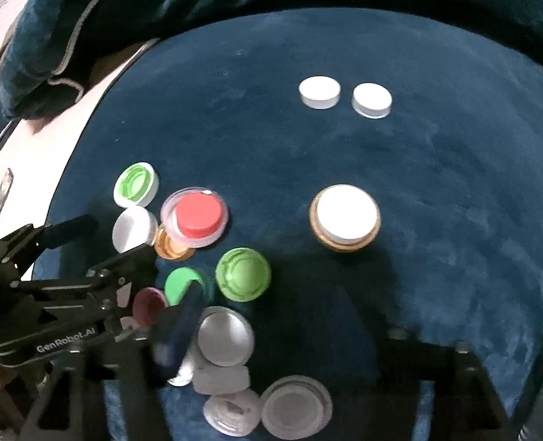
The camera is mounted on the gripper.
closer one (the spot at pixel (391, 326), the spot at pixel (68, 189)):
the spot at pixel (391, 326)
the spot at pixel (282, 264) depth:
14 centimetres
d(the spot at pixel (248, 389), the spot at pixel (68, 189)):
28 centimetres
